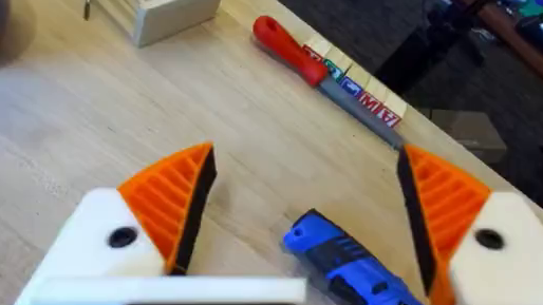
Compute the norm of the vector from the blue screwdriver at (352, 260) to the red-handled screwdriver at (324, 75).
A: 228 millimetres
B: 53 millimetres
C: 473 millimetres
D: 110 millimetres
A: 228 millimetres
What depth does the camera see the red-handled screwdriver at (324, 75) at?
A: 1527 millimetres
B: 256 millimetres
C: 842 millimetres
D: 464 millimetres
D: 464 millimetres
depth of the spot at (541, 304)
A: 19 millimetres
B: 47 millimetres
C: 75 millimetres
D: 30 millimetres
C: 75 millimetres
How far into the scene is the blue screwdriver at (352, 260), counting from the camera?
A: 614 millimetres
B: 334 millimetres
B: 334 millimetres
